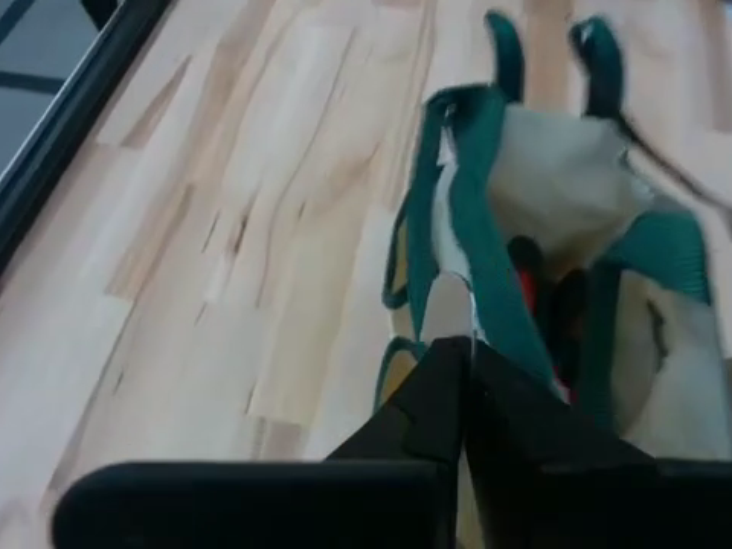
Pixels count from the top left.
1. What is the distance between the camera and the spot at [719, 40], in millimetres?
roughly 405 mm
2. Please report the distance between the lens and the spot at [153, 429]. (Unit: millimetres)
roughly 300 mm
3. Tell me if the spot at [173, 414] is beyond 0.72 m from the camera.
no
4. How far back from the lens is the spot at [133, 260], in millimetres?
roughly 356 mm
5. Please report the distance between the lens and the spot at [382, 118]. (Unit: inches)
roughly 15.6 in
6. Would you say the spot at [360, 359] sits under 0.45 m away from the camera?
yes
